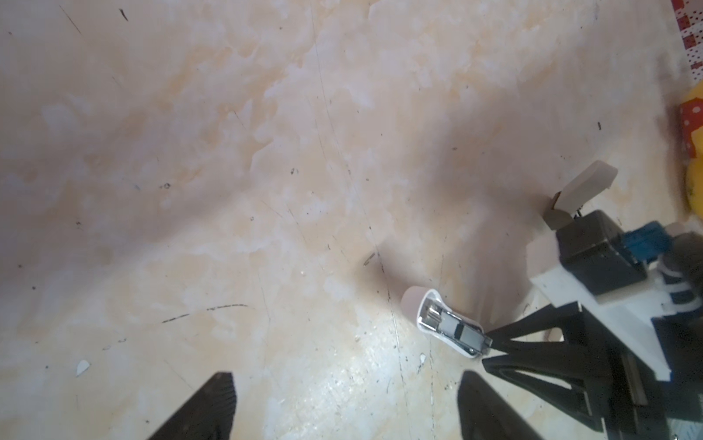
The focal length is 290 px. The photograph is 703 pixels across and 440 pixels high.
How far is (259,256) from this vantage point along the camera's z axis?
19.5cm

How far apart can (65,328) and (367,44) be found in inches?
10.24

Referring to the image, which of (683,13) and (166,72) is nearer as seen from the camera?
(166,72)

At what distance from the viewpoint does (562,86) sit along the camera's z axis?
0.335 meters

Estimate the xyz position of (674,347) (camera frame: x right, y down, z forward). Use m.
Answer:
(0.192, 0.071, 0.180)

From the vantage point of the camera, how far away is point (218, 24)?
19.2cm

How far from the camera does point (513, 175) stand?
0.297m

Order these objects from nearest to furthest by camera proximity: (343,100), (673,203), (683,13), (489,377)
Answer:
1. (343,100)
2. (489,377)
3. (673,203)
4. (683,13)

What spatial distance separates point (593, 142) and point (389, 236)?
29.6 centimetres

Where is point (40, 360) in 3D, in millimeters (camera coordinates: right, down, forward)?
(-161, 68, 149)

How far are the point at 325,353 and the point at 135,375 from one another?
114 millimetres

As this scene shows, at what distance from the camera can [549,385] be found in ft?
0.758

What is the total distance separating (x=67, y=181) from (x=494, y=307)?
1.066ft

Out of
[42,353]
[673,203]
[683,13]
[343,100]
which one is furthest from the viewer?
[683,13]

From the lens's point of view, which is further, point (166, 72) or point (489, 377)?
point (489, 377)

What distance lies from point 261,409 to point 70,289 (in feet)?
0.419

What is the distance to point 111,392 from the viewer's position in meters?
0.160

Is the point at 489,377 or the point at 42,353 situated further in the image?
the point at 489,377

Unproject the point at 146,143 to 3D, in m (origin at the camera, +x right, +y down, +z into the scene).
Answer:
(-0.121, -0.042, 0.172)

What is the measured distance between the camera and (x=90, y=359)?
6.18 inches

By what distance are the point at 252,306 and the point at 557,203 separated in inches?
11.42

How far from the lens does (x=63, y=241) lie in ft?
0.508

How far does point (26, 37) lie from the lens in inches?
6.00
